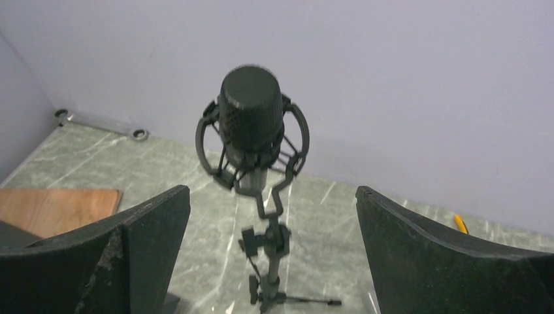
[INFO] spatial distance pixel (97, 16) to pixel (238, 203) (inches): 15.4
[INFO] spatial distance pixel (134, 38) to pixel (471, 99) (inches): 20.1
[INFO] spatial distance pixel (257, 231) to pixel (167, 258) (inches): 16.3
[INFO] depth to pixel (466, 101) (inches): 15.0
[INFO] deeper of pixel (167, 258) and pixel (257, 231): pixel (257, 231)
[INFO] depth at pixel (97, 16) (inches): 17.3
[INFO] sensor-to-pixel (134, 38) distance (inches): 17.9
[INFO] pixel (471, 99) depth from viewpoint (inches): 14.8
